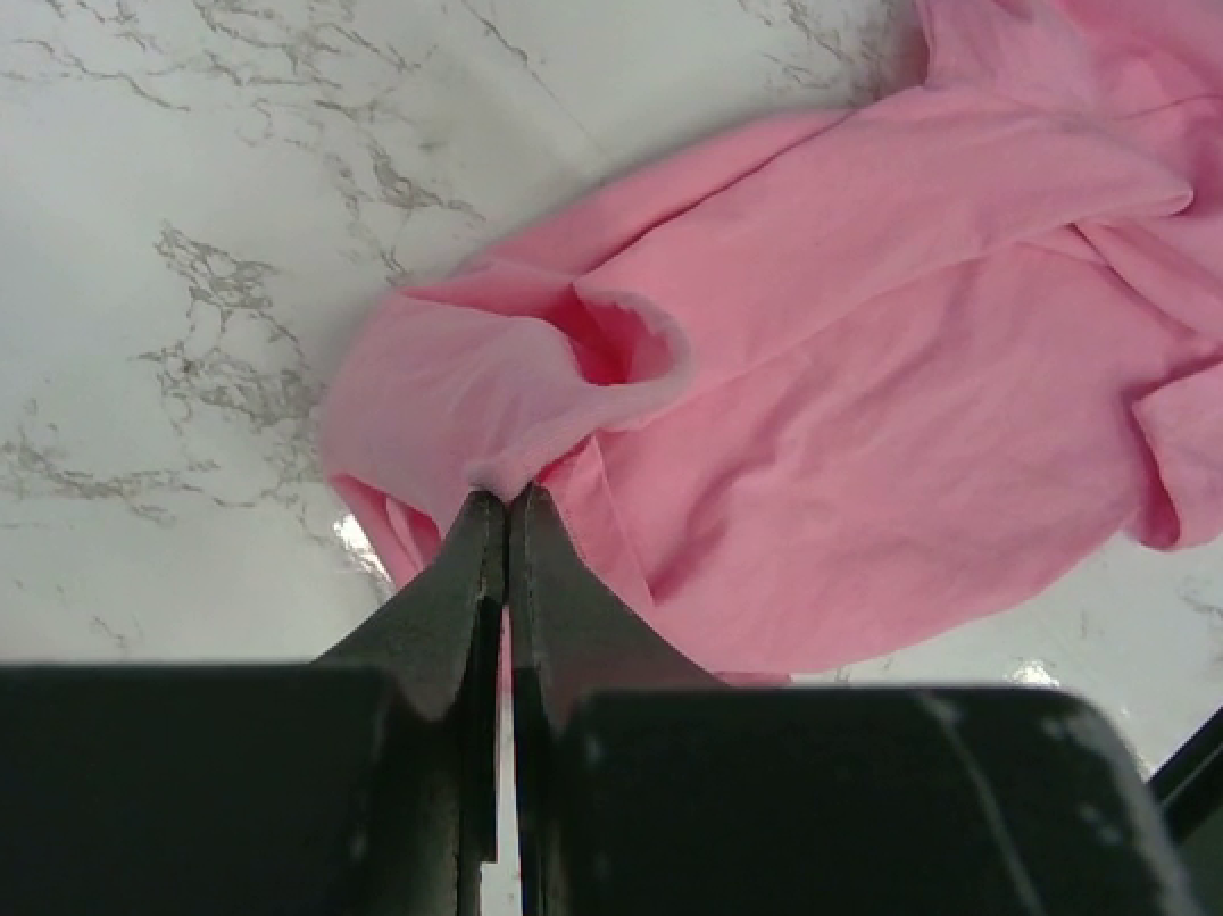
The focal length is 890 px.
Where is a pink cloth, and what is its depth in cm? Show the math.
Pixel: (846, 369)
Endpoints: (733, 132), (1039, 589)
Span in the image = √((1039 − 733)² + (589 − 132)²) = 550 px
True span ≈ 23.9 cm
Distance = focal length × true span ÷ span in the image = 890 × 23.9 ÷ 550 = 38.7 cm
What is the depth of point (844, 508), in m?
0.38
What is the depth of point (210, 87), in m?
0.35
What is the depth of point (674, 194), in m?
0.35
